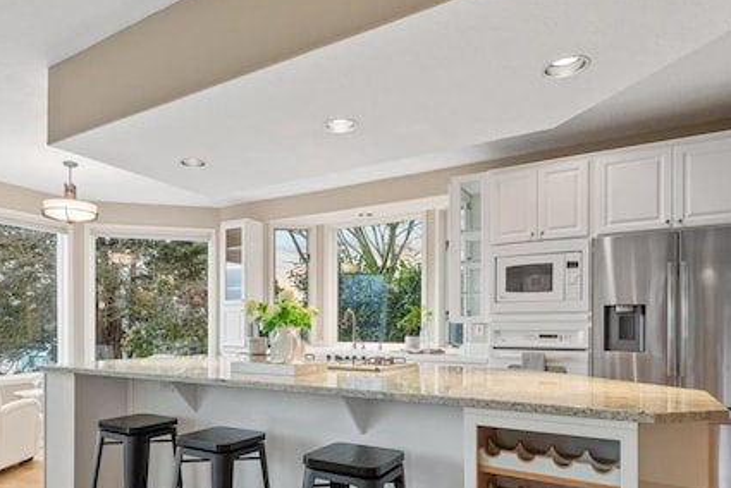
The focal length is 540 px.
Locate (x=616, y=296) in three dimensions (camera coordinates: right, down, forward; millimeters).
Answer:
(1622, 358, 3777)

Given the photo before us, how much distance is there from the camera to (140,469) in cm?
252

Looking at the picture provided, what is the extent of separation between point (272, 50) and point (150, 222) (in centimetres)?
469

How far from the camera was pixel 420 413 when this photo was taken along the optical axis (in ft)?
7.56

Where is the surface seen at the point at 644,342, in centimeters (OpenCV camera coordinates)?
(176, 65, 368)

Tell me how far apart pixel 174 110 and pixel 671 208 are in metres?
3.12

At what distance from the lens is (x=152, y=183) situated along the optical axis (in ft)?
17.5

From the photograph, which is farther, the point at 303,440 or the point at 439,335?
the point at 439,335

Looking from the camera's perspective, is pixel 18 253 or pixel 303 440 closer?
pixel 303 440

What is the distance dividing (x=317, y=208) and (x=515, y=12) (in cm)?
397

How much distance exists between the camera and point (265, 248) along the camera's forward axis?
237 inches

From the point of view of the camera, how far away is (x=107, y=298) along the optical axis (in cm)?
600

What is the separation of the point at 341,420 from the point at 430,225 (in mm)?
3116

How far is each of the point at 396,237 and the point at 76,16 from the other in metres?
3.71

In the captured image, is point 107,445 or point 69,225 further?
point 69,225

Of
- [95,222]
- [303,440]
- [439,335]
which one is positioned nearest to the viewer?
[303,440]

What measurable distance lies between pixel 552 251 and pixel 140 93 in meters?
2.95

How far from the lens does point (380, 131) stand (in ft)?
9.18

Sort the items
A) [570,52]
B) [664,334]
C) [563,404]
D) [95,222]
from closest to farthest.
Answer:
[563,404], [570,52], [664,334], [95,222]

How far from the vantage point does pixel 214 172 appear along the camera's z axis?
3.39 m

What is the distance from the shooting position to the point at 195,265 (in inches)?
251

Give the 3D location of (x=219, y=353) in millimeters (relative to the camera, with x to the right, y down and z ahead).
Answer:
(-1719, 1279, 6097)

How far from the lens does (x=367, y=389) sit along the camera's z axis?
2068 mm
